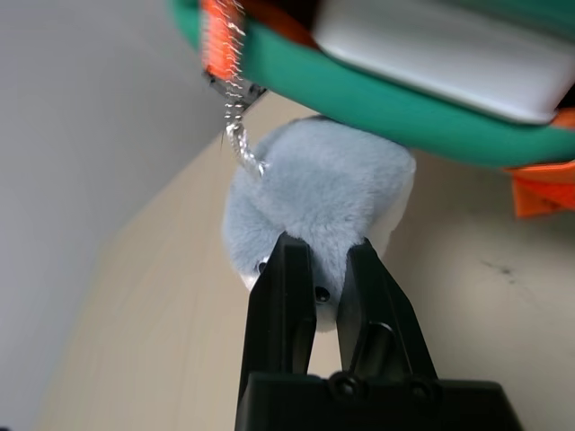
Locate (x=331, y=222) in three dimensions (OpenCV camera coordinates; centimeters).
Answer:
(1.5, 0.2, 12.0)

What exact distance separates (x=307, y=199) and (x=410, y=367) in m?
0.065

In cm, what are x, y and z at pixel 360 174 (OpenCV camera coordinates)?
(2.4, -1.4, 12.0)

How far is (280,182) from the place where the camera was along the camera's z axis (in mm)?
128

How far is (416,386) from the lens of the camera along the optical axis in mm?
64

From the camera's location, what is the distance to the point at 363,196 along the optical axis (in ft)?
0.391

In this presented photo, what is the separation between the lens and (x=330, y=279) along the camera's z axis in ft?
0.377

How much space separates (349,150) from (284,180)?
0.082 ft

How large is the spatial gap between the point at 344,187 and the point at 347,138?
17mm

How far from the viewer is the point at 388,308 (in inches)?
3.59

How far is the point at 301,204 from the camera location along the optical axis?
0.125m

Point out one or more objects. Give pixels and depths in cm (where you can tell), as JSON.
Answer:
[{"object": "silver chain", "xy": [238, 117]}, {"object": "pencil case", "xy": [440, 49]}, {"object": "grey plush whale charm", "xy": [315, 193], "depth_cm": 12.4}]

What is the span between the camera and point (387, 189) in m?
0.121

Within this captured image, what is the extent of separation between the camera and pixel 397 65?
103 millimetres
